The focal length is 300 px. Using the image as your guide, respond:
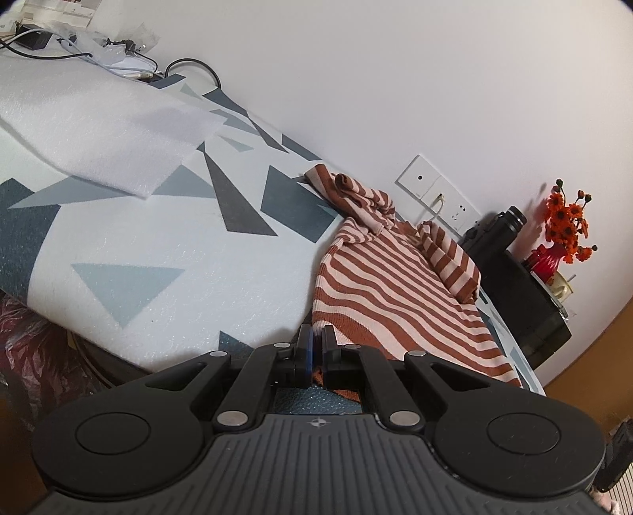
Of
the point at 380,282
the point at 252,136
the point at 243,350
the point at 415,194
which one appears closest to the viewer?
the point at 243,350

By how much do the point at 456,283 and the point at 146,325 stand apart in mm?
482

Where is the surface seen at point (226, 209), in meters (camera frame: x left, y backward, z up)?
(0.073, -0.228, 0.042)

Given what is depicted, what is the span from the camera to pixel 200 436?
0.165ft

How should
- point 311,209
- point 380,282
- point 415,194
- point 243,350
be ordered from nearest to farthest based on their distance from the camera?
point 243,350 → point 380,282 → point 311,209 → point 415,194

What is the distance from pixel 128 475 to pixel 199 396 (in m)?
0.033

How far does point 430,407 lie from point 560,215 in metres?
0.936

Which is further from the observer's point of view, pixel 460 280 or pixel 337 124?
pixel 337 124

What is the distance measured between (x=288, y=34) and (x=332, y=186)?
1.271 ft

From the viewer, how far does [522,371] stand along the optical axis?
46.2 centimetres

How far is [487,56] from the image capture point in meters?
0.504

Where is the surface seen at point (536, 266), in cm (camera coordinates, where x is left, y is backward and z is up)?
(-68.5, -72.8, -1.7)

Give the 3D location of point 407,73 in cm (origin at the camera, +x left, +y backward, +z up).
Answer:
(-20.4, -54.1, 42.4)

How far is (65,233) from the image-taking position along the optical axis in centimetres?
10.8

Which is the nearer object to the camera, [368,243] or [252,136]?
[368,243]

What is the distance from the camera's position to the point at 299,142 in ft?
2.036

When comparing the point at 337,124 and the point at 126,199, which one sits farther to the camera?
the point at 337,124

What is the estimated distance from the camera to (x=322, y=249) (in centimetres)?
28.7

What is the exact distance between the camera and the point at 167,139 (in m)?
0.252

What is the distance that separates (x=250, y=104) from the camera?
56.3cm

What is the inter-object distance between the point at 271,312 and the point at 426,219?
2.236ft

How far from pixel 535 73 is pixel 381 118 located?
1.665 feet

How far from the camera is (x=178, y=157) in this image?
23.8cm
